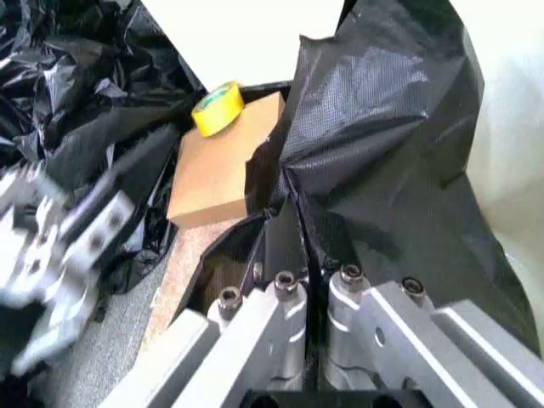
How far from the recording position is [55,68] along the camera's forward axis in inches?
20.06

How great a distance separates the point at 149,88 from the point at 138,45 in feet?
0.593

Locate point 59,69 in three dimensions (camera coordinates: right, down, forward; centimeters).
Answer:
(-39.0, -19.0, 50.9)

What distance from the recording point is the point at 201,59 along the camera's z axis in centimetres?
66.1

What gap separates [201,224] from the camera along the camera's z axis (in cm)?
65.4

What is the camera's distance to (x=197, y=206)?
0.611 metres

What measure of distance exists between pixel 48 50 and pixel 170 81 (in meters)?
0.264

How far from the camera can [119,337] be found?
26.57 inches

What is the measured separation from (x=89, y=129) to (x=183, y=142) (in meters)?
0.206

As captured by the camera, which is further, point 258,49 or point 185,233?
point 185,233

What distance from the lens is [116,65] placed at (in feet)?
2.087

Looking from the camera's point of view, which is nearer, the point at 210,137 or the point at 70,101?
the point at 70,101

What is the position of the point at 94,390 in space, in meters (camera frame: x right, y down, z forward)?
(-0.415, 0.330, 0.654)

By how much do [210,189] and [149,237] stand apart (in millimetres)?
208

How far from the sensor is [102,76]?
22.65 inches

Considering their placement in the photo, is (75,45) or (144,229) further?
(144,229)

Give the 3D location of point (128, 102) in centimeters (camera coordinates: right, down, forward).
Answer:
(-31.5, -17.4, 61.9)

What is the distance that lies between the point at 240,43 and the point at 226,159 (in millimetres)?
183

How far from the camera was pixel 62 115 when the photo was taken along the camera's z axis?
53.6cm

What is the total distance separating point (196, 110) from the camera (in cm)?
65.3

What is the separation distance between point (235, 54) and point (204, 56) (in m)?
0.092
